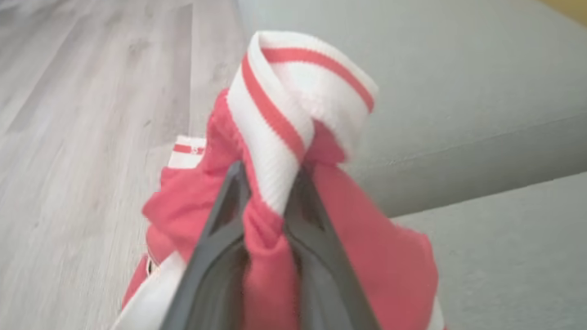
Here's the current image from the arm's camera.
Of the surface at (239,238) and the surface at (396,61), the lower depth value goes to the surface at (239,238).
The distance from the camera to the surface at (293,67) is 9.0 centimetres.
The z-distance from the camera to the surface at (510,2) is 75.8 centimetres.
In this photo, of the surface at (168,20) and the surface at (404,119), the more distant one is the surface at (168,20).
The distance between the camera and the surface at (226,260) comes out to 7.3 centimetres.
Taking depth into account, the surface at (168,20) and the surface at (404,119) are 177.5 centimetres apart.
